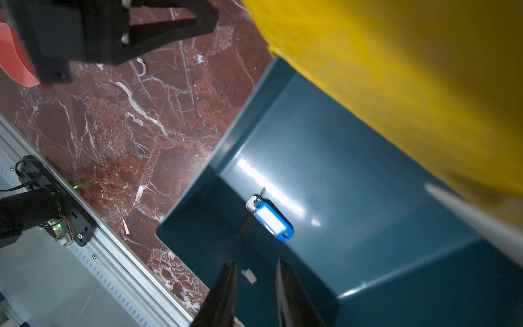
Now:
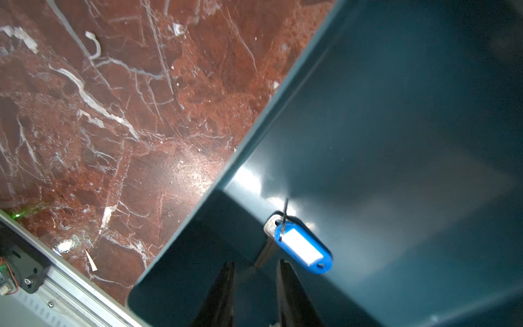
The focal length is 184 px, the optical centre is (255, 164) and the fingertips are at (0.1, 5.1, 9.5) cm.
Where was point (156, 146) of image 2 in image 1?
[179, 142]
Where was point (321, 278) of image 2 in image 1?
[284, 245]
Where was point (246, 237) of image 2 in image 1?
[234, 211]
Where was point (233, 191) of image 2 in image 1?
[226, 177]
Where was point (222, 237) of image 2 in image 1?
[219, 209]
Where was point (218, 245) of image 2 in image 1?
[215, 214]
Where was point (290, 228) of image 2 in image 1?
[262, 205]
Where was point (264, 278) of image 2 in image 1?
[247, 242]
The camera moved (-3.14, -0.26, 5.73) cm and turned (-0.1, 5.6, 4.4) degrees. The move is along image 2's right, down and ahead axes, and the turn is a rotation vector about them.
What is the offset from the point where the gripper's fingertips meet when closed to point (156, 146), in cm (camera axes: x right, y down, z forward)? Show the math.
Match in image 1: (179, 142)
Lens distortion: small
Corrected for the turn = (179, 142) rotated by (0.1, -5.6, -4.4) degrees = (155, 148)
Parallax in y = 148 − 146 = 2 px, too small to triangulate
Estimated depth ≈ 20.9 cm
Right of the camera ≈ -11.2 cm
Down from the camera ≈ -1.9 cm
From the fingertips = (right, down, depth) − fingertips = (-11.2, -1.9, 20.9) − (0.1, 5.1, 9.5) = (-11.3, -7.0, 11.4) cm
Would the fingertips close on that exact spot? no
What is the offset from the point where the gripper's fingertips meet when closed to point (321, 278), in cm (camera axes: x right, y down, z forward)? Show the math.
Match in image 1: (284, 245)
Lens distortion: small
Corrected for the turn = (284, 245) rotated by (0.1, -5.6, -4.4) degrees = (272, 242)
Parallax in x = 272 − 321 = -49 px
Pixels from centre = 272 − 255 = 17 px
Depth = (focal length × move right − pixels from centre × move ahead) ÷ parallax = (184 × (-3.14) − 17 × 5.73) ÷ (-49) = (-577.76 − 97.41) ÷ (-49) = -675.17 ÷ (-49) = 13.8 cm
Right of the camera ≈ 5.0 cm
Down from the camera ≈ 8.0 cm
From the fingertips = (right, down, depth) − fingertips = (5.0, 8.0, 13.8) − (0.1, 5.1, 9.5) = (4.9, 2.9, 4.3) cm
Would the fingertips close on that exact spot? no
